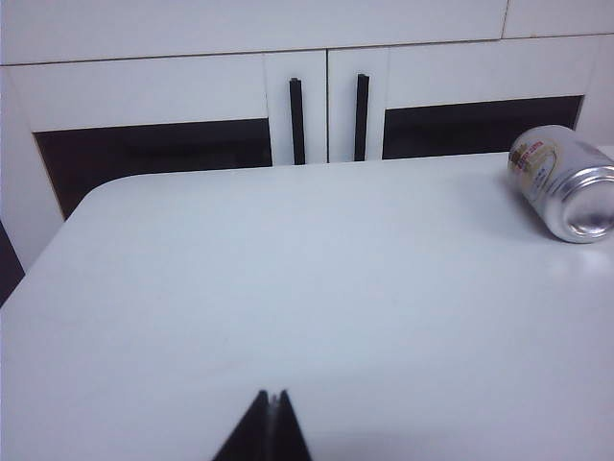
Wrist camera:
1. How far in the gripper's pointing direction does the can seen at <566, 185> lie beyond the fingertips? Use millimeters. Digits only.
237
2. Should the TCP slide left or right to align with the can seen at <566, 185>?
right
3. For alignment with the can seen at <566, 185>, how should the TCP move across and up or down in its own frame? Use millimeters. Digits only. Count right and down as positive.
(192, 48)
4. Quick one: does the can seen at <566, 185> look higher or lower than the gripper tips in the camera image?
higher
